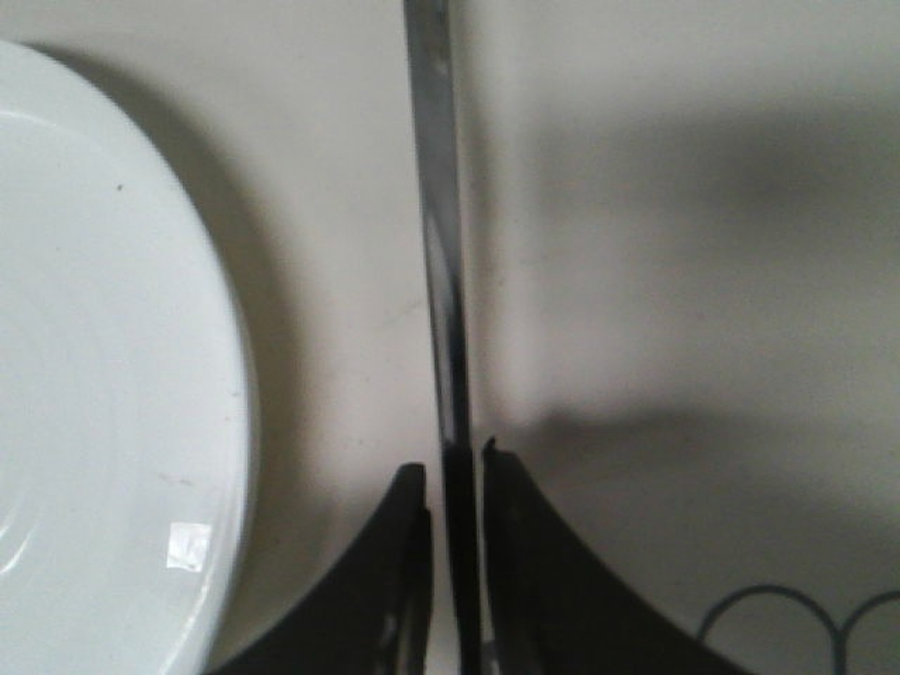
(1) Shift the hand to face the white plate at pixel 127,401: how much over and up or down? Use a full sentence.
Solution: Getting the TCP in line with the white plate at pixel 127,401 takes 7.2 cm left and 0.1 cm up.
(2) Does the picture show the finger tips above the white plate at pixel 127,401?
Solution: No.
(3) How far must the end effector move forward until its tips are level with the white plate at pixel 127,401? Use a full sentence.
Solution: The approach-axis offset between the TCP and the white plate at pixel 127,401 is 3.7 cm.
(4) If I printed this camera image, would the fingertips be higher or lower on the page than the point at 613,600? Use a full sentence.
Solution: In the camera image, the fingertips appear higher than the point at 613,600.
